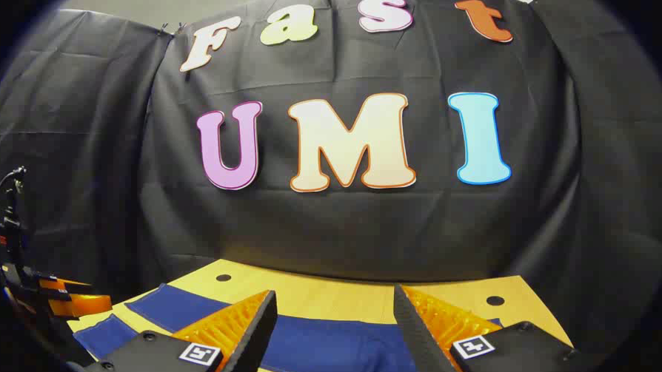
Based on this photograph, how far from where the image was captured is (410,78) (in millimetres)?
619

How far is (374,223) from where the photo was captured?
66.3 cm

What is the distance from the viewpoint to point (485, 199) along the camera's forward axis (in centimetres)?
57.5

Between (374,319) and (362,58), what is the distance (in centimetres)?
84.6

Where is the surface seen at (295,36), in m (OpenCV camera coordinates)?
(-0.132, -0.621, 0.699)

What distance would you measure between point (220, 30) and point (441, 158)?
1089 mm

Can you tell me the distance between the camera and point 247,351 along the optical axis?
0.080 metres

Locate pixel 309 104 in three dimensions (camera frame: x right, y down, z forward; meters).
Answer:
(-0.068, -0.285, 0.693)

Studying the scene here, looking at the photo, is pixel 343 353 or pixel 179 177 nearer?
pixel 343 353

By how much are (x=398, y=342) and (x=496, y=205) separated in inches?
19.46

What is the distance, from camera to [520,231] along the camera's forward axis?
550 mm

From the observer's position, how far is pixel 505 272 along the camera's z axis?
0.571 m

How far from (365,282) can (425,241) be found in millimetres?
232

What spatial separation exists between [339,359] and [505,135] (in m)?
0.772

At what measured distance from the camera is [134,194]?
886 millimetres

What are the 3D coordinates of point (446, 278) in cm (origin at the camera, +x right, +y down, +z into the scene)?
(35.5, 32.3, 61.9)

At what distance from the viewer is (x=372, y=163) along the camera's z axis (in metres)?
0.655

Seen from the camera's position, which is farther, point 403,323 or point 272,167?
point 272,167

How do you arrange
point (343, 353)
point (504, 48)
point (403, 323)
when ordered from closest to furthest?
point (403, 323) → point (343, 353) → point (504, 48)

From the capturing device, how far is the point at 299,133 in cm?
70.4

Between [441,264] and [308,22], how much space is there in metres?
1.051

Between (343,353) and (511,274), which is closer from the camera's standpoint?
(343,353)

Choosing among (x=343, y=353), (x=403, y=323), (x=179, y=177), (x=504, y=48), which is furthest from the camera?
(x=179, y=177)
